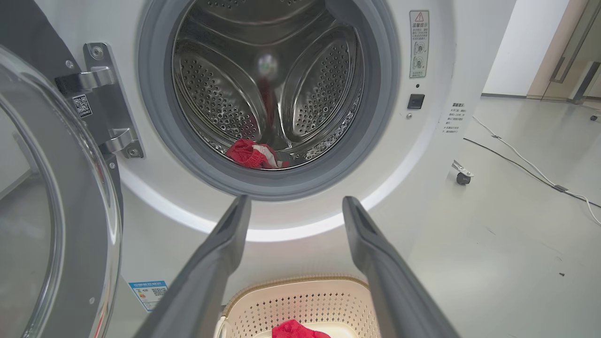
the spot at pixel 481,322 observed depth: 19.7 inches
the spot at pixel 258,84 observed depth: 23.8 inches
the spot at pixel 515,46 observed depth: 96.4 inches
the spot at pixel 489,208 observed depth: 34.3 inches
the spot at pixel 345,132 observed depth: 14.4 inches
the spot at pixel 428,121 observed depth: 12.9 inches
